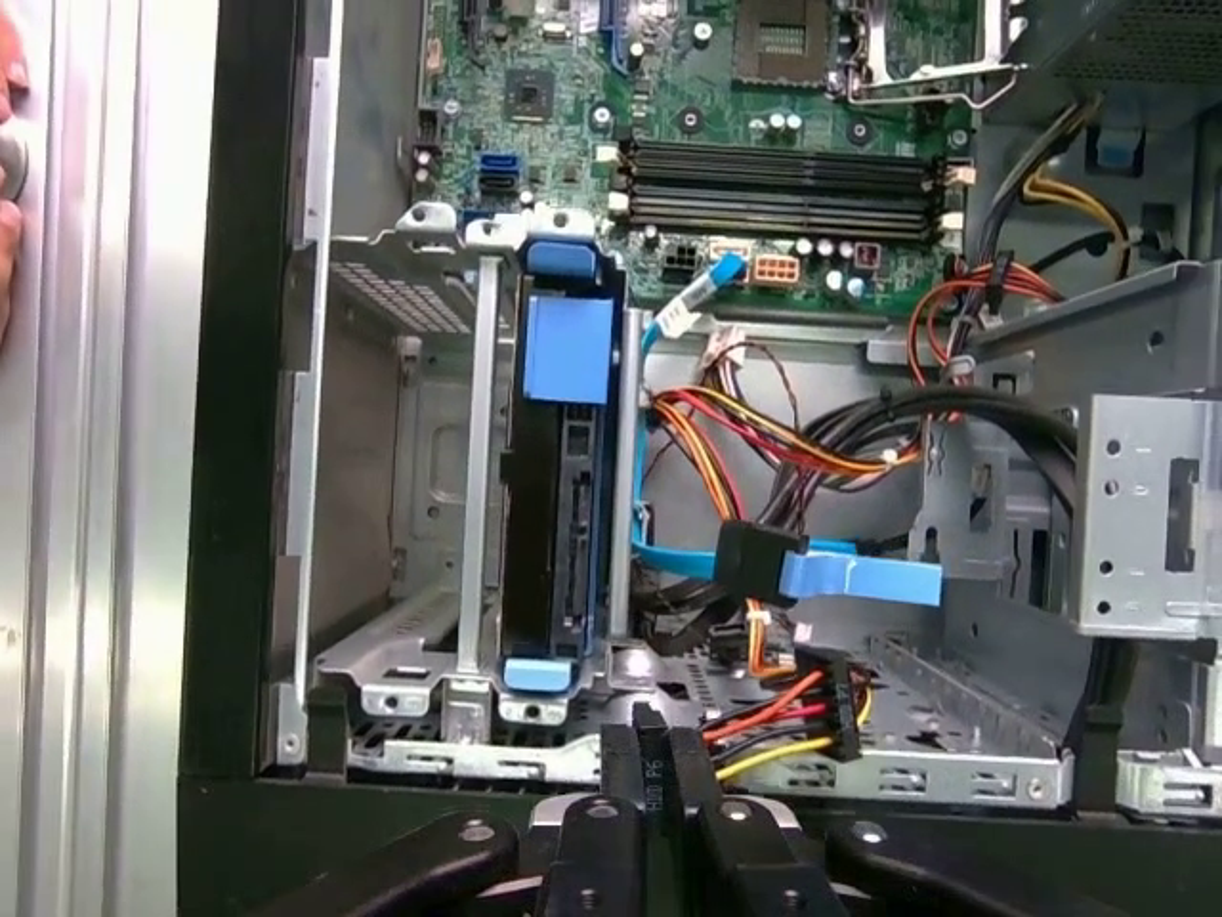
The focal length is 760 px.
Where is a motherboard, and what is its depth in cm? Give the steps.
Pixel: (694, 123)
Endpoints: (419, 140), (967, 162)
Apparent size = sqrt((967 - 419)**2 + (162 - 140)**2) = 548 px
Physical size ~ 23.7 cm
Depth = focal length * physical size / apparent size = 760 * 23.7 / 548 = 32.9 cm
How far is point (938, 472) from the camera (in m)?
0.292
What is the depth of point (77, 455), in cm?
35.3
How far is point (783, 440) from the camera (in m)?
0.277
